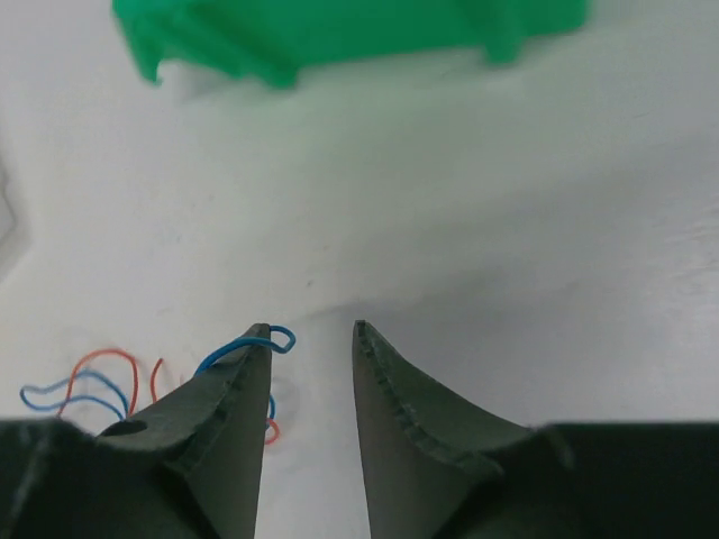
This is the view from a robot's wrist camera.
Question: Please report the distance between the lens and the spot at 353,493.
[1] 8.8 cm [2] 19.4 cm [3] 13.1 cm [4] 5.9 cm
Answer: 2

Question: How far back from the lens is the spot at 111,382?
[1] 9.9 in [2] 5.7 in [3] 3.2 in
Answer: 1

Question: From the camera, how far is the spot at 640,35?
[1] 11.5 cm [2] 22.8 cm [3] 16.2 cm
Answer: 3

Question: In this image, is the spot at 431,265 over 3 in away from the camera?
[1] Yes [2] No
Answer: 1

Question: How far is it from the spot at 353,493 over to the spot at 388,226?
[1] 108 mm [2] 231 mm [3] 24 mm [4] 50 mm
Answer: 1

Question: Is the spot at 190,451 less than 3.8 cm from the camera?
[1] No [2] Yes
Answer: 1

